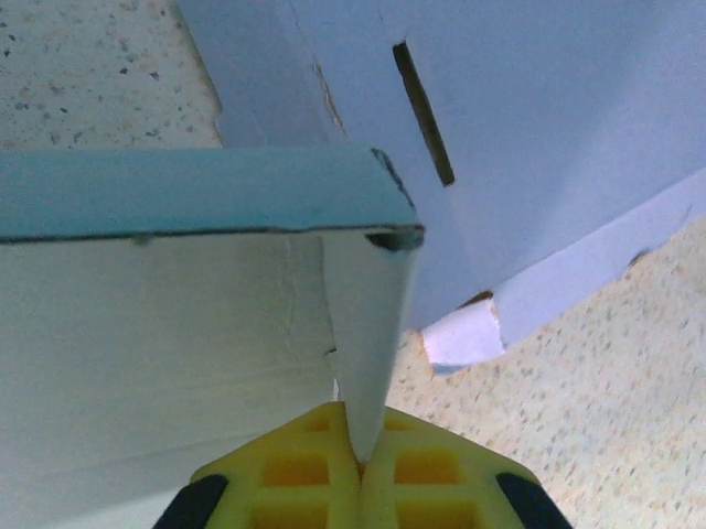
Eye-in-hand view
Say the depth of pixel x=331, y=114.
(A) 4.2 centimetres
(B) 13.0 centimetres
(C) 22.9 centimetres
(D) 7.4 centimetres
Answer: (B)
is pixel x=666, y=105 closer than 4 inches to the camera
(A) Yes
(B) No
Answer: (B)
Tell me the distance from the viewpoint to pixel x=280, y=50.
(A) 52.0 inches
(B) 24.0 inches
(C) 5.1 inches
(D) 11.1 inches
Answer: (C)
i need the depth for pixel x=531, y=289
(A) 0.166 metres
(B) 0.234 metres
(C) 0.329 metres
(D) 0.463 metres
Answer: (A)
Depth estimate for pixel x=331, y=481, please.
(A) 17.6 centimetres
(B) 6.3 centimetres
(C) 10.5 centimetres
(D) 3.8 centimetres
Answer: (B)
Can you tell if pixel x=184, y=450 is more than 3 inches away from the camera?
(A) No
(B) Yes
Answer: (B)
